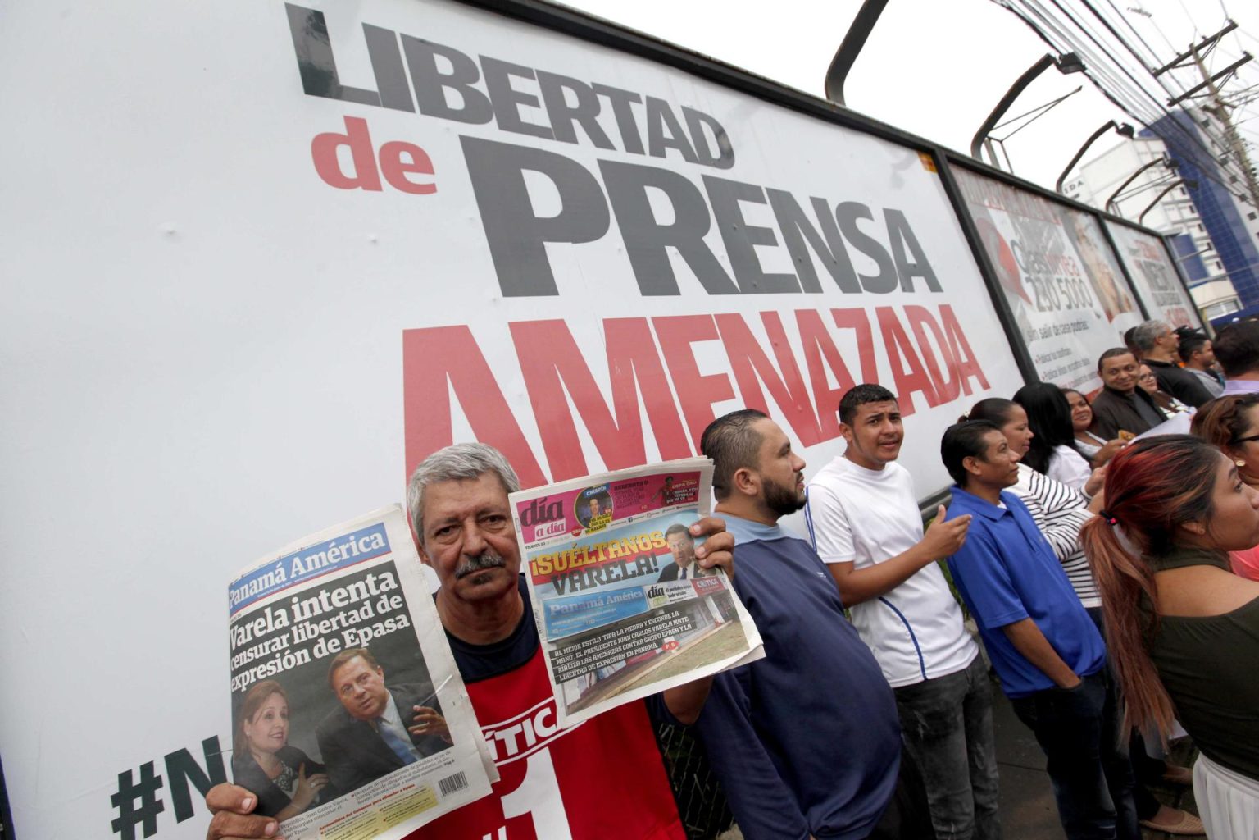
**Question:** Does the young man with short hair at (1122,398) or the man with gray hair at (1169,362) sit farther from the camera?
**Answer:** the man with gray hair

**Question:** How broad is the newspaper held up at (626,587) (m)?
**Answer:** about 0.34 meters

**Question:** Q: distance between the man with gray hair at (1169,362) and the newspaper held up at (626,587) (m)?
**Answer:** about 4.26 meters

